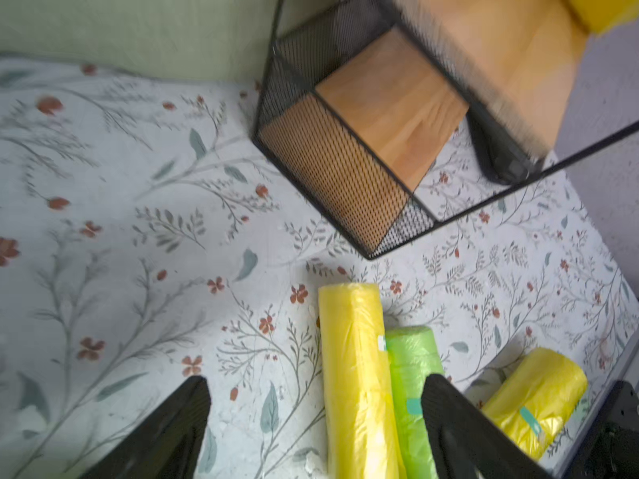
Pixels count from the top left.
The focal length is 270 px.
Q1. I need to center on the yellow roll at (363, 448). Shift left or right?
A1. Right

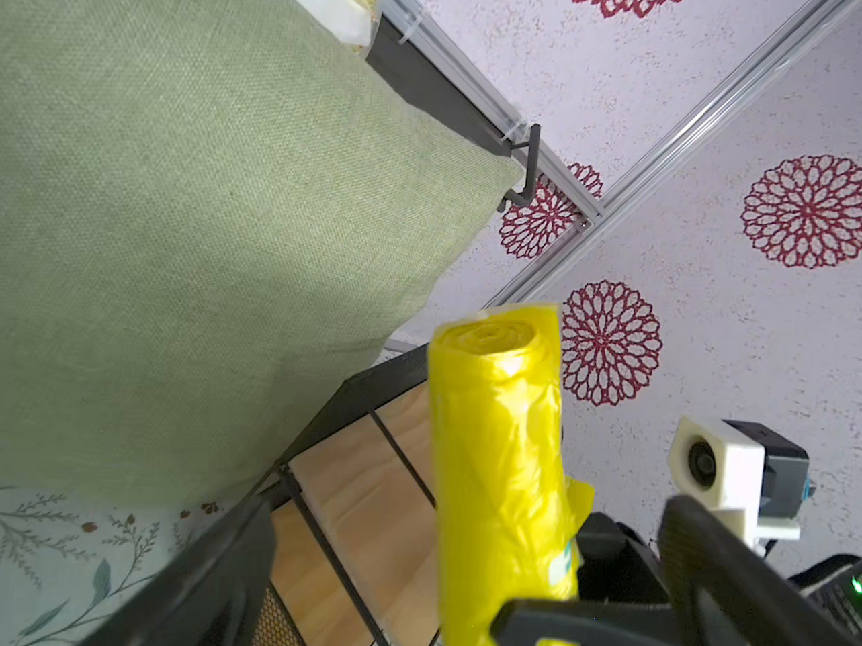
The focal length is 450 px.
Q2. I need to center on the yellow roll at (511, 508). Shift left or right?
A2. Right

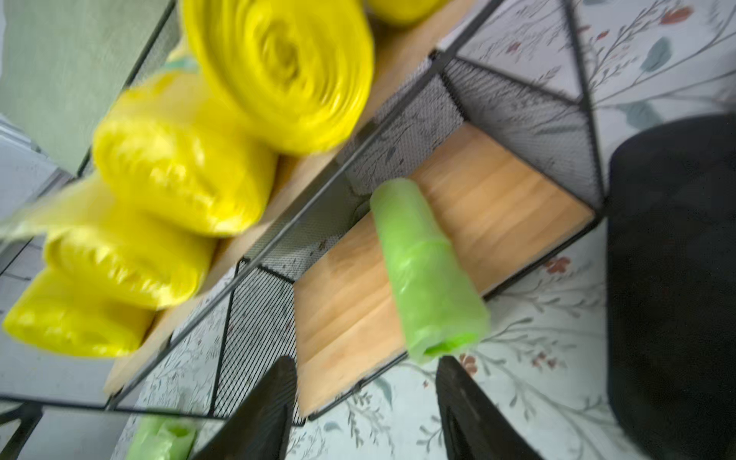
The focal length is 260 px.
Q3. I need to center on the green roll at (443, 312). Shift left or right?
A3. Right

